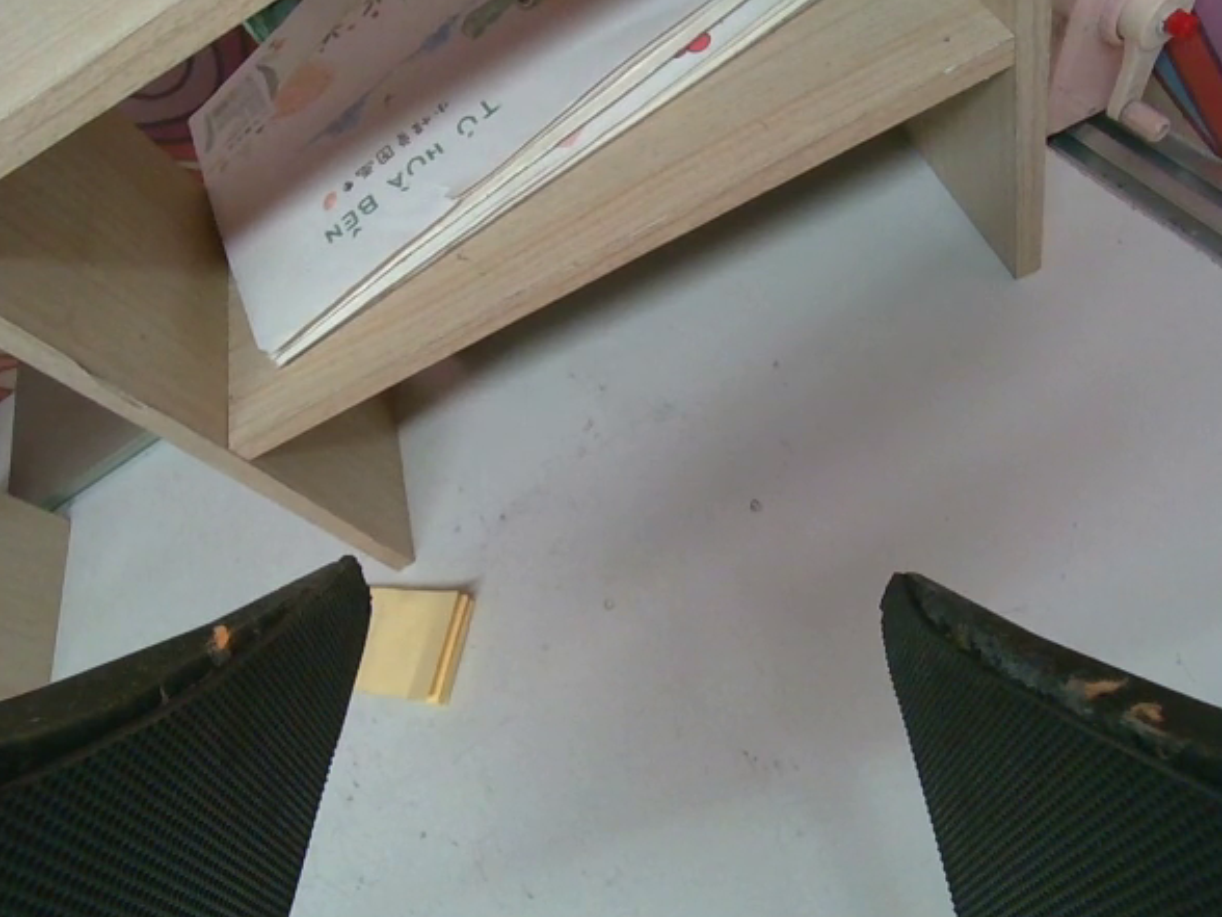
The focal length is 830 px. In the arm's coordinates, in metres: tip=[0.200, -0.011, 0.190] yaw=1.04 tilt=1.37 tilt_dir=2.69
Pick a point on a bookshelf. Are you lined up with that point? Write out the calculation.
Bookshelf: pixel (102, 283)
Going straight down, the gripper lands at: (819, 759)
Error right in the picture ≈ -0.204 m
Error up in the picture ≈ 0.142 m
Picture right, in the arm's axes = (cos(yaw), sin(yaw)) = (cos(1.04), sin(1.04)) = (0.506, 0.862)
Picture up, in the arm's axes = (-sin(yaw), cos(yaw)) = (-0.862, 0.506)
Move = error right × picture right + error up × picture up = -0.204 × (0.506, 0.862) + 0.142 × (-0.862, 0.506) = (-0.226, -0.104) m
New position = tip + move = (0.200, -0.011) + (-0.226, -0.104) = (-0.026, -0.115) m
Distance to move = √((-0.226)² + (-0.104)²) = 0.249 m
Lined up (within 0.02 m)? 0.249 ≥ 0.02, so no
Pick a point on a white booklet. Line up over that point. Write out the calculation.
White booklet: pixel (402, 109)
Going straight down, the gripper lands at: (819, 759)
Error right in the picture ≈ -0.117 m
Error up in the picture ≈ 0.234 m
Picture right, in the arm's axes = (cos(yaw), sin(yaw)) = (cos(1.04), sin(1.04)) = (0.506, 0.862)
Picture up, in the arm's axes = (-sin(yaw), cos(yaw)) = (-0.862, 0.506)
Move = error right × picture right + error up × picture up = -0.117 × (0.506, 0.862) + 0.234 × (-0.862, 0.506) = (-0.261, 0.018) m
New position = tip + move = (0.200, -0.011) + (-0.261, 0.018) = (-0.061, 0.007) m
Distance to move = √((-0.261)² + 0.018²) = 0.262 m
Already lined up (within 0.02 m)? 0.262 ≥ 0.02, so no
